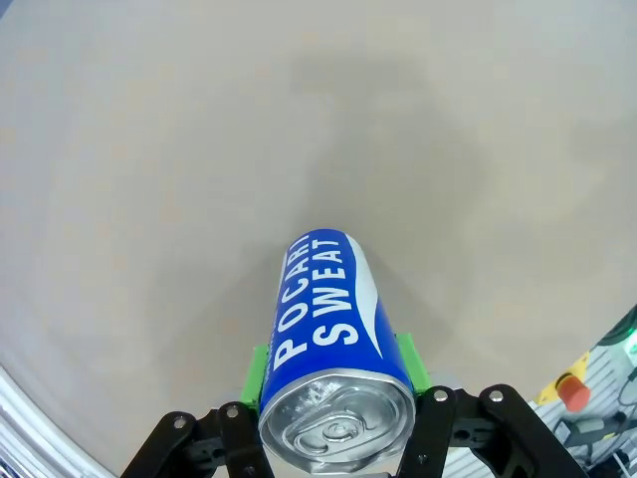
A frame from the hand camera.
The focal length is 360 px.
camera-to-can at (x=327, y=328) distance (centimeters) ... 11.6
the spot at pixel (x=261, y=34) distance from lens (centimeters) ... 19.8
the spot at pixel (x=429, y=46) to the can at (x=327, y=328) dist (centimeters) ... 18.6
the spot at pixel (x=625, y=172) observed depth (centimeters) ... 21.6
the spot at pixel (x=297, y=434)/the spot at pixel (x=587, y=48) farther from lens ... spot at pixel (x=587, y=48)
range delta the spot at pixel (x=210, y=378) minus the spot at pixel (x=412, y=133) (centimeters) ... 5.5
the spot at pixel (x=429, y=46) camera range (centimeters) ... 19.8
